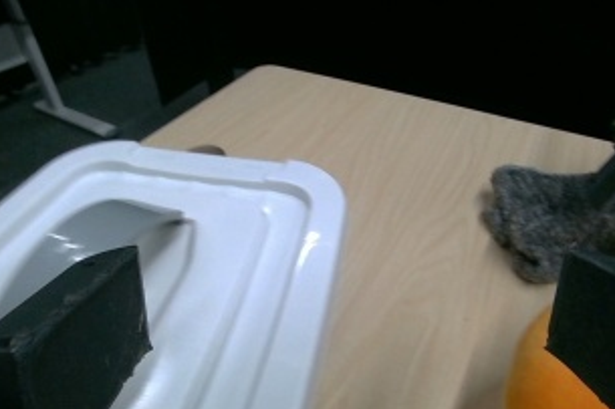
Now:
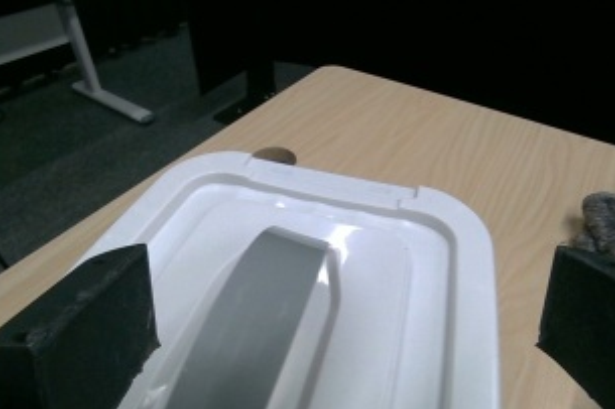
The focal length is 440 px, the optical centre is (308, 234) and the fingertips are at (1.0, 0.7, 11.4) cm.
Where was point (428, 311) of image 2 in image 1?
[274, 268]
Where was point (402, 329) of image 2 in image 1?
[246, 284]
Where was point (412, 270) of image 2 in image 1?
[267, 234]
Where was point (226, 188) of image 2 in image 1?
[112, 175]
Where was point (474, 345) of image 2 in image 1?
[306, 292]
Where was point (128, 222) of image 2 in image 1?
[8, 210]
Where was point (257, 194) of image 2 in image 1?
[138, 178]
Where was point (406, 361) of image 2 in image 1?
[244, 311]
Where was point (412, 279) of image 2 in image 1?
[266, 241]
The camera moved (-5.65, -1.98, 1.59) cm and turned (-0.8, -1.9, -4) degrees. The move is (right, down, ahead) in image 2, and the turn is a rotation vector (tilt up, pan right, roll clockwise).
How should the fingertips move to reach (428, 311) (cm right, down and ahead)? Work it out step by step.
Match in image 1: (274, 268)
Lens distortion: small
Corrected for the turn = (274, 268) rotated by (0.8, 1.9, 4) degrees = (287, 260)
Shift in x = 287 − 428 = -141 px
Pixels from centre = 287 − 308 = -21 px
Depth = (focal length × move right − pixels from centre × move ahead) / shift = (440 × (-5.65) − (-21) × 1.59) / (-141) = (-2486 − (-33.39)) / (-141) = -2452.61 / (-141) = 17.4 cm
Right of the camera = (x − centre x) × depth / focal length = (428 − 308) × 17.4 / 440 = 4.7 cm
Down from the camera = (y − centre y) × depth / focal length = (311 − 234) × 17.4 / 440 = 3.0 cm
Offset = (right, down, depth) − fingertips = (4.7, 3.0, 17.4) − (1.0, 0.7, 11.4) = (3.7, 2.3, 6.0) cm
If I closed now, would that point be between the fingertips? no
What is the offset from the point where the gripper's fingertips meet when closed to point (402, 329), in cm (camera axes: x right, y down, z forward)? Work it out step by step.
Match in image 1: (246, 284)
Lens distortion: small
Corrected for the turn = (246, 284) rotated by (0.8, 1.9, 4) degrees = (258, 274)
Shift in x = 258 − 402 = -144 px
Pixels from centre = 258 − 308 = -50 px
Depth = (focal length × move right − pixels from centre × move ahead) / shift = (440 × (-5.65) − (-50) × 1.59) / (-144) = (-2486 − (-79.5)) / (-144) = -2406.5 / (-144) = 16.7 cm
Right of the camera = (x − centre x) × depth / focal length = (402 − 308) × 16.7 / 440 = 3.6 cm
Down from the camera = (y − centre y) × depth / focal length = (329 − 234) × 16.7 / 440 = 3.6 cm
Offset = (right, down, depth) − fingertips = (3.6, 3.6, 16.7) − (1.0, 0.7, 11.4) = (2.6, 2.9, 5.3) cm
If I closed now, would that point be between the fingertips? no
